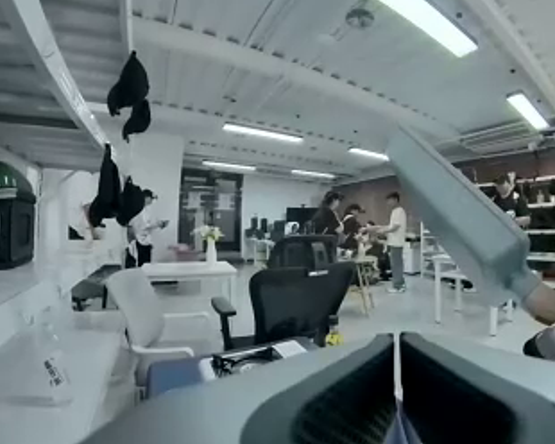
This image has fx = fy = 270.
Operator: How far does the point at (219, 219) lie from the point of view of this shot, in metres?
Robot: Its depth is about 5.632 metres.
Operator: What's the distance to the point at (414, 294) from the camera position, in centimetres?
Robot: The depth is 365.6 centimetres.
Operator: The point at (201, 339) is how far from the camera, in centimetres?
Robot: Maybe 175.6 centimetres.
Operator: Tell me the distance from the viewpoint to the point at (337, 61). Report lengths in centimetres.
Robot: The camera is 258.6 centimetres from the point at (337, 61).
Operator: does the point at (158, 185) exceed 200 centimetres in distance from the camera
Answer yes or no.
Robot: Yes
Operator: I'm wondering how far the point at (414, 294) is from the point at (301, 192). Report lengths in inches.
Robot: Looks like 114.4 inches.
